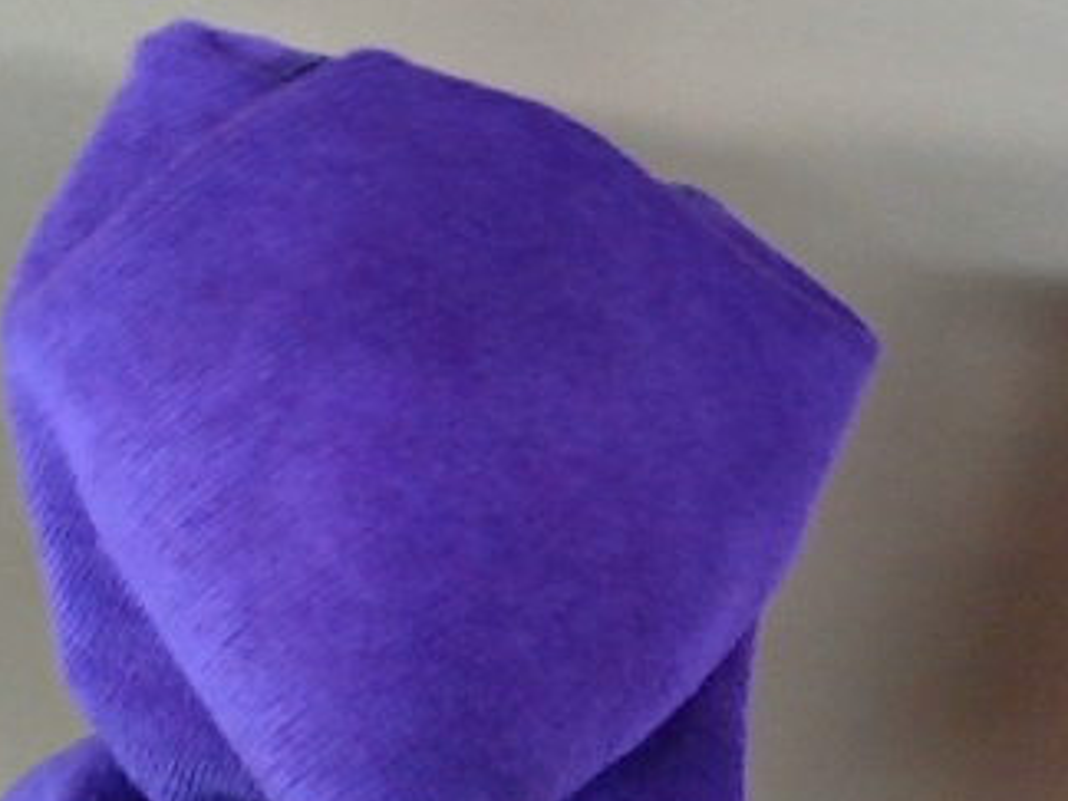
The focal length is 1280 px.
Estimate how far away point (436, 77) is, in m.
0.155
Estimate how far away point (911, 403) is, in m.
0.267
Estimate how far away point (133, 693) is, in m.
0.145
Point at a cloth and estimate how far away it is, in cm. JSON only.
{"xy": [423, 565], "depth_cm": 13.1}
